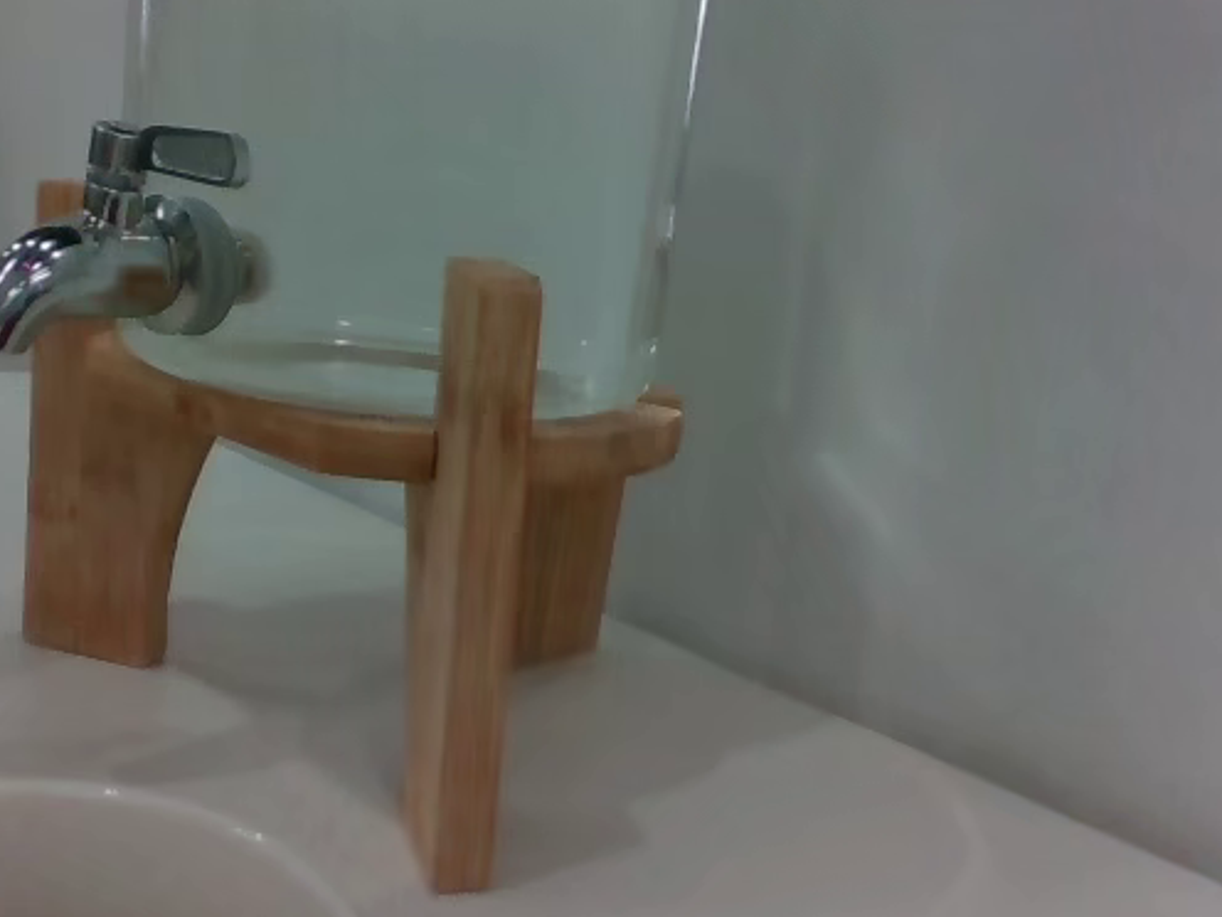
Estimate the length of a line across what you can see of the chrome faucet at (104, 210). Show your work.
Physical span ≈ 4.3 cm
Edge pixels: (100, 124), (109, 316)
Apparent span = √((109 - 100)² + (316 - 124)²) = 192 px
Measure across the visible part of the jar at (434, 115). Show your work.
Physical span ≈ 14.0 cm
Edge pixels: (126, 111), (685, 120)
Apparent span = √((685 - 126)² + (120 - 111)²) = 559 px
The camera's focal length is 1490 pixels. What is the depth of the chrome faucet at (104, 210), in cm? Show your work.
Distance = focal length · physical span / apparent span = 1490 · 4.3 / 192 = 33.4 cm
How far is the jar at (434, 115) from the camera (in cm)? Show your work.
Distance = focal length · physical span / apparent span = 1490 · 14.0 / 559 = 37.3 cm
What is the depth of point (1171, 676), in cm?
41.0
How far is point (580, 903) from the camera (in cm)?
35.0
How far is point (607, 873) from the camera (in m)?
0.367
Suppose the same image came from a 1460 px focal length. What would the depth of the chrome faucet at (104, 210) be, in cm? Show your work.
Distance = focal length · physical span / apparent span = 1460 · 4.3 / 192 = 32.7 cm
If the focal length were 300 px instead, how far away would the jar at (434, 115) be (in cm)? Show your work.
Distance = focal length · physical span / apparent span = 300 · 14.0 / 559 = 7.5 cm
